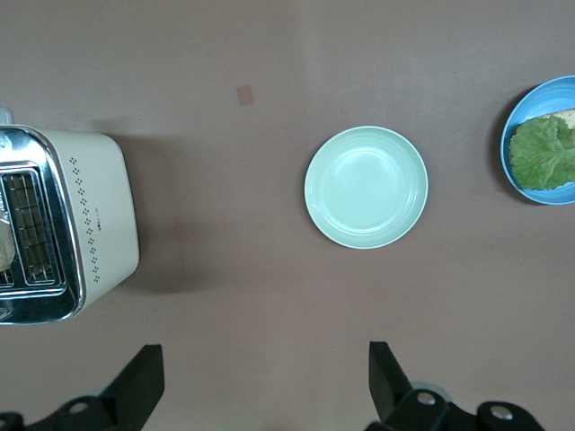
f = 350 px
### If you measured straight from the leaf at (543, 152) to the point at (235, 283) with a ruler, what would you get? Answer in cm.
54.1

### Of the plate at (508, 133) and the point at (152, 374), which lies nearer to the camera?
point at (152, 374)

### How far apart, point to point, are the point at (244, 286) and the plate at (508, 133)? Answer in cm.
50.9

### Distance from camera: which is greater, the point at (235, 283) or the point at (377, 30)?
point at (235, 283)

